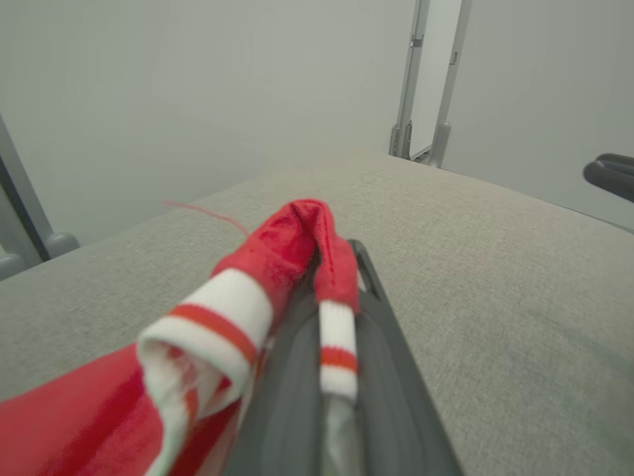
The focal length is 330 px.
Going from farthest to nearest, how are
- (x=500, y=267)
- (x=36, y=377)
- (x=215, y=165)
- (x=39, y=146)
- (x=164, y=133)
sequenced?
(x=215, y=165), (x=164, y=133), (x=39, y=146), (x=500, y=267), (x=36, y=377)

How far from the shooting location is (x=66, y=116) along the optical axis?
1.524 ft

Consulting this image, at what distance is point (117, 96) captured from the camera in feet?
1.633

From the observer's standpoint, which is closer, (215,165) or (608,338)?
(608,338)

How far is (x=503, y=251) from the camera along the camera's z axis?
0.279m

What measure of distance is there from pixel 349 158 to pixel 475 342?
1.020 feet

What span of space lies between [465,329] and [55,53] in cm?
57.3

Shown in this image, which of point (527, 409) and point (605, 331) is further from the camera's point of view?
point (605, 331)

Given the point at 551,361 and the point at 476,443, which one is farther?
the point at 551,361

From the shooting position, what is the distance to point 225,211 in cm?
31.4

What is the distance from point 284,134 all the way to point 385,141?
0.450 metres

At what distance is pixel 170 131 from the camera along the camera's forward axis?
578mm

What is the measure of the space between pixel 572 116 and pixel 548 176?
0.627 feet

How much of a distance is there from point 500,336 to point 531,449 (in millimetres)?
67

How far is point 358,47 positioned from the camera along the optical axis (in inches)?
31.63

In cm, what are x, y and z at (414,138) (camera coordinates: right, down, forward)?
(38.3, -39.0, 122.8)

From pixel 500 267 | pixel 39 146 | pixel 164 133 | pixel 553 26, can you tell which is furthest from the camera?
pixel 553 26

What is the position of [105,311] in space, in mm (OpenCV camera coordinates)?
(-129, 45, 209)

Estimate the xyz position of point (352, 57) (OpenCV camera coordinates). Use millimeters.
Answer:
(90, -462, 804)

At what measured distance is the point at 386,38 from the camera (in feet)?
2.830

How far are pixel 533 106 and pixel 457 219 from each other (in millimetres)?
857

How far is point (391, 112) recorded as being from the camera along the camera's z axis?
40.48 inches

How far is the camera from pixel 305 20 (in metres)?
0.663
